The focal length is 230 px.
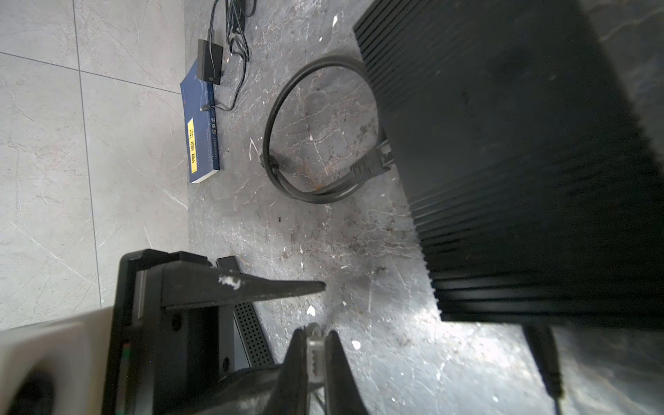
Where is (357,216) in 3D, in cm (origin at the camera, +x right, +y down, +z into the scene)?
(2.7, 0.6, 16.2)

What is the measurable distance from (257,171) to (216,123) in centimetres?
15.9

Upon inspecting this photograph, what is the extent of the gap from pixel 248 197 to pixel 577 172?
28.4cm

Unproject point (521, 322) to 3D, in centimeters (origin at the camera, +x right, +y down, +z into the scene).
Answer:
(6.7, 3.5, 7.6)

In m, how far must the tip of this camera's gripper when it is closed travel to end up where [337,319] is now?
0.095

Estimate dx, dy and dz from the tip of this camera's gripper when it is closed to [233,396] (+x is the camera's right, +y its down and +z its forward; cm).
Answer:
(-3.7, 2.9, 1.0)

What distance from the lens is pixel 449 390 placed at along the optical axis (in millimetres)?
121

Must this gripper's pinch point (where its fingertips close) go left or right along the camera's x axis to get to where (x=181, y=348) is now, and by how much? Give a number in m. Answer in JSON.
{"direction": "left", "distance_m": 0.068}

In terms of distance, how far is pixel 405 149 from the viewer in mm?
105

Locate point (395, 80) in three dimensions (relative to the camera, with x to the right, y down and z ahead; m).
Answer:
(0.035, -0.054, 0.106)

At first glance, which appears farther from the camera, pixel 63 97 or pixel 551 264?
pixel 63 97

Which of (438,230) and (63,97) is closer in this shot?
(438,230)

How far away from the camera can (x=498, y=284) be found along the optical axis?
3.21 inches

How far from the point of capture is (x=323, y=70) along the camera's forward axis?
0.179 m

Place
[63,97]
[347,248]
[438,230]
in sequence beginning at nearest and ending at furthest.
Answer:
[438,230]
[347,248]
[63,97]

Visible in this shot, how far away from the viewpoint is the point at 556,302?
0.229ft

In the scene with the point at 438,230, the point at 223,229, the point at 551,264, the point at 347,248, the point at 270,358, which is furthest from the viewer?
the point at 223,229

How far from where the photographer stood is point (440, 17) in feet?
0.297

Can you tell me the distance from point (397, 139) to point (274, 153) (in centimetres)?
15.9

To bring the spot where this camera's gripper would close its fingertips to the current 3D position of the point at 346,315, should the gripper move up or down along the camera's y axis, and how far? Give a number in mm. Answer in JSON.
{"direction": "down", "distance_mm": 25}

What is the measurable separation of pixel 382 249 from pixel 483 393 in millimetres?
78

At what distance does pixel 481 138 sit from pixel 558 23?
0.108 feet

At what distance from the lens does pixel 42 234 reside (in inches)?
18.98

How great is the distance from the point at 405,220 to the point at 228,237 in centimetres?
29.6

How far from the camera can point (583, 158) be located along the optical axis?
0.214ft

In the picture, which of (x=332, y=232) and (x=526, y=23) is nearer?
(x=526, y=23)

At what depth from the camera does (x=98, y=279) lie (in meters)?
0.555
